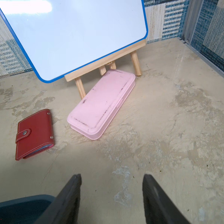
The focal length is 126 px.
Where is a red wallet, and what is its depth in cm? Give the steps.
Pixel: (34, 133)
Opposite edges: (16, 136), (53, 132)
Size in pixels = sqrt((53 - 16)**2 + (136 - 132)**2) = 37 px
True size ~ 8.6 cm
Depth = focal length * true size / size in pixels = 126 * 8.6 / 37 = 29.3 cm
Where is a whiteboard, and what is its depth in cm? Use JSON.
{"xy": [70, 34], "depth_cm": 27.5}
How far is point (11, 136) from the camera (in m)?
0.319
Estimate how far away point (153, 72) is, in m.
0.391
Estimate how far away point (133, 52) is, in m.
0.348
